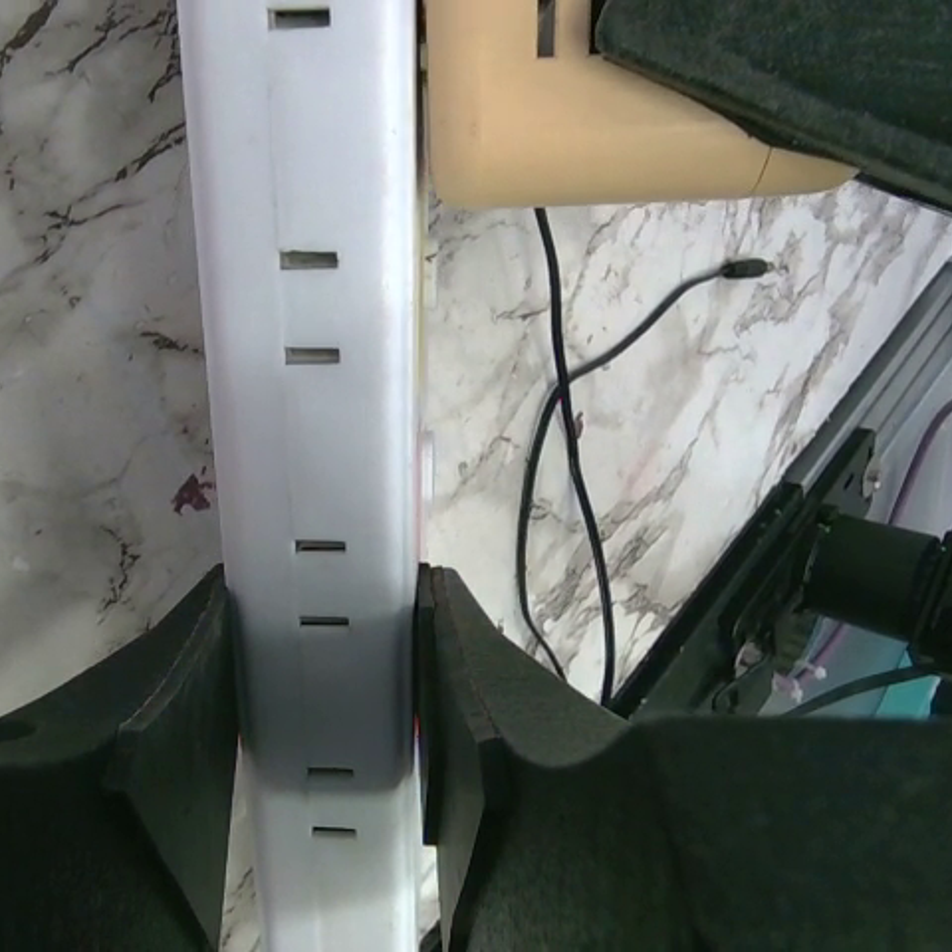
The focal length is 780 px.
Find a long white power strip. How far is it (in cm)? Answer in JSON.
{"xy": [300, 94], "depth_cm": 9.9}
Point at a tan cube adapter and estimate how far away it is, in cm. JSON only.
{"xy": [530, 127], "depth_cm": 9.7}
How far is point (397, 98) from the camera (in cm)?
10.0
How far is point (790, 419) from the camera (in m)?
0.416
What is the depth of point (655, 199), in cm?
10.4
